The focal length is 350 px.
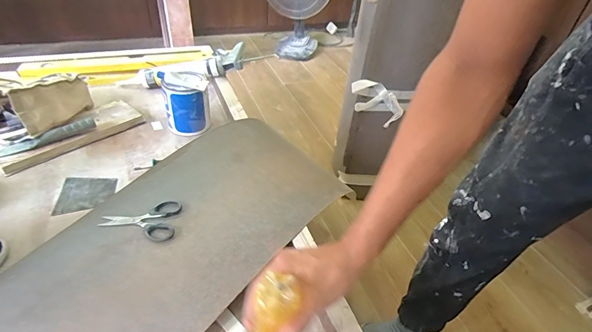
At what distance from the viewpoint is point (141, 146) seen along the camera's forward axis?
0.747 m

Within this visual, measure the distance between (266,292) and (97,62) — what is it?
2.805ft

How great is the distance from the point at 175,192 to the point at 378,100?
0.614 m

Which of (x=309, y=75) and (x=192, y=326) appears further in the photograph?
(x=309, y=75)

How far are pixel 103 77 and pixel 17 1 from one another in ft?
1.895

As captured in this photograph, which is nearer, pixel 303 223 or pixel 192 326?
pixel 192 326

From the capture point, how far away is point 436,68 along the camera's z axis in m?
0.349

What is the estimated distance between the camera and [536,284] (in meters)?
0.979

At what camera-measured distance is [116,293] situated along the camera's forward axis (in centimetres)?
47.5

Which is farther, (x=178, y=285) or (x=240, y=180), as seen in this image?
(x=240, y=180)

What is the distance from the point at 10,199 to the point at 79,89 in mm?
281

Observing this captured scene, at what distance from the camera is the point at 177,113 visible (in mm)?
760

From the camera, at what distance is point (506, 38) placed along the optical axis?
29.9 centimetres

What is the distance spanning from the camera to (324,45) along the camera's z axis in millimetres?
2174

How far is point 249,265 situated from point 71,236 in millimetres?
274

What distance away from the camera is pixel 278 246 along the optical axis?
0.547m

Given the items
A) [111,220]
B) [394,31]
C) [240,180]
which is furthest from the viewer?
[394,31]

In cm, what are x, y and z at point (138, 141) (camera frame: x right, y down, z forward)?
(-34.6, -5.3, 76.0)

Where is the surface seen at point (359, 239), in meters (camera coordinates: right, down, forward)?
(0.071, 0.082, 0.385)

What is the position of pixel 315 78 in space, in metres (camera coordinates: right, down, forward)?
(0.106, -0.482, 1.912)

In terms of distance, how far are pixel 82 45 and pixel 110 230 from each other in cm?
149.1

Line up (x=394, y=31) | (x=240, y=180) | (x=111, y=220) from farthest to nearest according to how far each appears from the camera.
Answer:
(x=394, y=31) > (x=240, y=180) > (x=111, y=220)

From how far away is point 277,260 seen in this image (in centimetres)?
39.9
